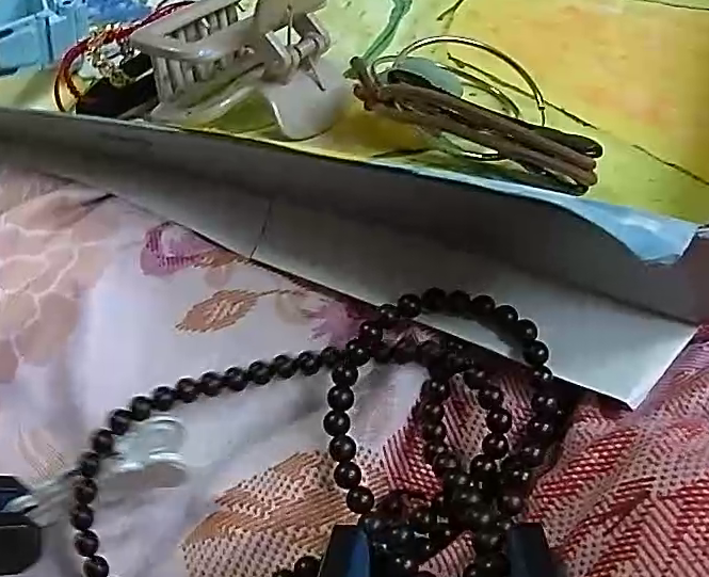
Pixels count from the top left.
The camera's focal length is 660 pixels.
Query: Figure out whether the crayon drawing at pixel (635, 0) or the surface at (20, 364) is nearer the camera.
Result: The surface at (20, 364).
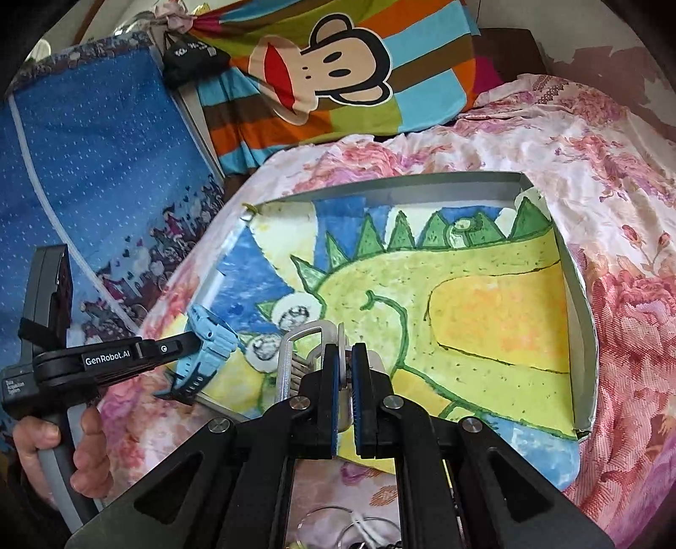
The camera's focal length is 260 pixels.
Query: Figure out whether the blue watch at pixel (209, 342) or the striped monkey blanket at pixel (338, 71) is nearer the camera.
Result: The blue watch.
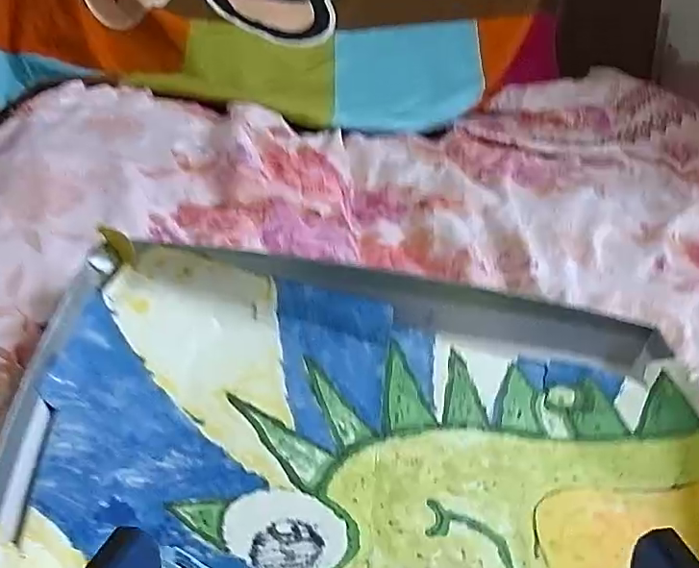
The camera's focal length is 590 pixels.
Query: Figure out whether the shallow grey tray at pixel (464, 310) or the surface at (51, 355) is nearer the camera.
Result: The surface at (51, 355).
